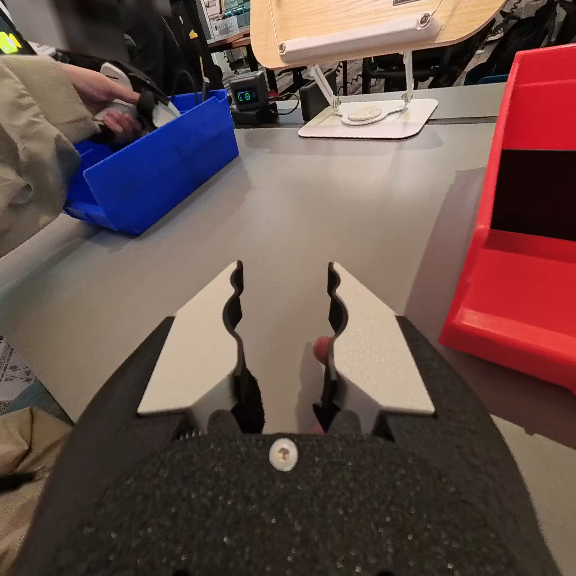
Question: What distance separates the spot at pixel (500, 243) from the spot at pixel (232, 281) in inches? Return JSON.
Answer: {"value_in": 9.6}

Question: quick q: the spot at pixel (423, 343) under 2 in from the cam? Return JSON.
Answer: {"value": false}

Question: Which of the spot at pixel (558, 367) or the spot at pixel (500, 243) is the shorter distance from the camera? Return JSON.
Answer: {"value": "spot at pixel (558, 367)"}

Question: Which of the spot at pixel (117, 166) and the spot at pixel (307, 124) is at the front, depth-wise? Return JSON.
Answer: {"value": "spot at pixel (117, 166)"}

Question: Which of these is closer to the viewer: the spot at pixel (440, 71) or the spot at pixel (232, 281)? Return JSON.
Answer: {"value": "spot at pixel (232, 281)"}

Question: How far is the spot at pixel (440, 71) located from the spot at pixel (558, 367) in inches? Return JSON.
Answer: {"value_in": 73.0}

Question: Estimate the real-world distance between the spot at pixel (117, 166) and the spot at pixel (307, 124). (in inches) Return JSON.
Answer: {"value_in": 14.8}

